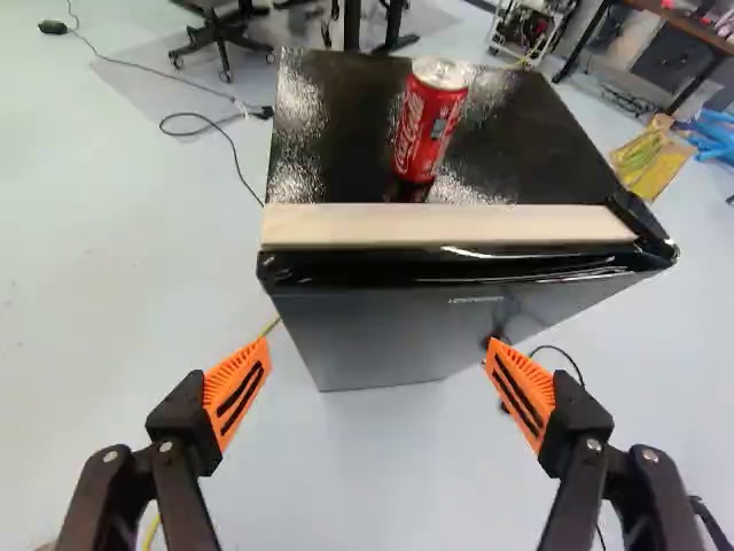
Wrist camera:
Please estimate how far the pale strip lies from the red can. 10.1 centimeters
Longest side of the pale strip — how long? 43.3 centimeters
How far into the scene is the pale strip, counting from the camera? 31.5 centimeters
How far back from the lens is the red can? 27.8 centimeters
